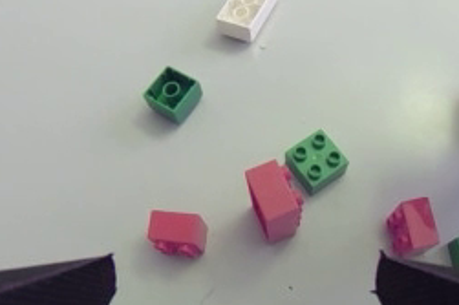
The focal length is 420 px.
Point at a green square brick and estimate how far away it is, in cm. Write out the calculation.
Location: (317, 161)
Opposite edges: (301, 142), (331, 182)
Span in pixels = sqrt((331 - 301)^2 + (182 - 142)^2) = 50 px
Real span ≈ 3.3 cm
Depth = focal length * real span / span in pixels = 420 * 3.3 / 50 = 27.7 cm
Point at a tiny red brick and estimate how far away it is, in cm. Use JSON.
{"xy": [178, 229], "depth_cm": 25.2}
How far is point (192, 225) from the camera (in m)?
0.252
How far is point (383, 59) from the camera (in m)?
0.324
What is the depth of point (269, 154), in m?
0.300
